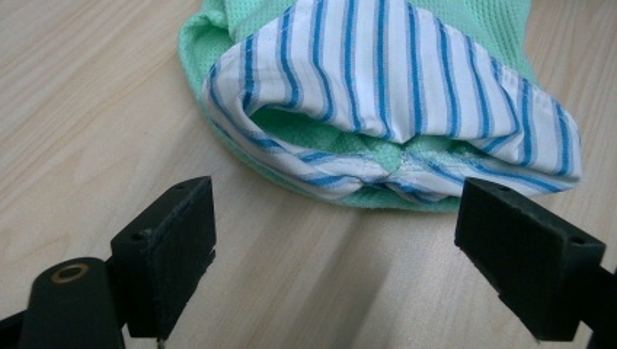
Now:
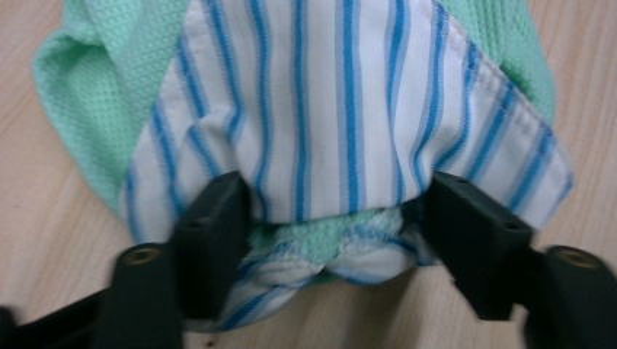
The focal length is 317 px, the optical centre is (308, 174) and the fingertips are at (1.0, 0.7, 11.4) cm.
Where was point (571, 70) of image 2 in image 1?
[564, 99]
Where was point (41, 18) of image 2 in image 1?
[180, 12]
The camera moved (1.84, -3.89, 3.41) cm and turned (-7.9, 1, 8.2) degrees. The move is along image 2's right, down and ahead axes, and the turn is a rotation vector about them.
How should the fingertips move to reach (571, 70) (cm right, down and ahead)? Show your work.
In image 1: (564, 99)
Lens distortion: small
With the camera's turn undone = (564, 99) rotated by (7.9, -1, -8.2) degrees = (551, 15)
Parallax in y = 15 - 70 = -55 px
Pixels from centre = 15 - 174 = -159 px
Depth = (focal length * move down - pixels from centre * move ahead) / parallax = (317 * (-3.89) - (-159) * 3.41) / (-55) = (-1233.13 - (-542.19)) / (-55) = -690.94 / (-55) = 12.6 cm
Right of the camera: about 10.6 cm
Down from the camera: about -4.2 cm
Offset = (right, down, depth) - fingertips = (10.6, -4.2, 12.6) - (1.0, 0.7, 11.4) = (9.6, -4.9, 1.2) cm
Would the fingertips close on that exact spot? no
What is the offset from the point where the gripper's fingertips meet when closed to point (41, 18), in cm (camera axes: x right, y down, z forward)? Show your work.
In image 1: (180, 12)
Lens distortion: small
With the camera's turn undone = (180, 12) rotated by (7.9, -1, -8.2) degrees = (136, -26)
Parallax in x = 136 - 41 = 95 px
Pixels from centre = 136 - 308 = -172 px
Depth = (focal length * move right - pixels from centre * move ahead) / parallax = (317 * 1.84 - (-172) * 3.41) / 95 = (583.28 - (-586.52)) / 95 = 1169.8 / 95 = 12.3 cm
Right of the camera = (x - centre x) * depth / focal length = (41 - 308) * 12.3 / 317 = -10.4 cm
Down from the camera = (y - centre y) * depth / focal length = (18 - 174) * 12.3 / 317 = -6.1 cm
Offset = (right, down, depth) - fingertips = (-10.4, -6.1, 12.3) - (1.0, 0.7, 11.4) = (-11.4, -6.8, 0.9) cm
Would the fingertips close on that exact spot? no
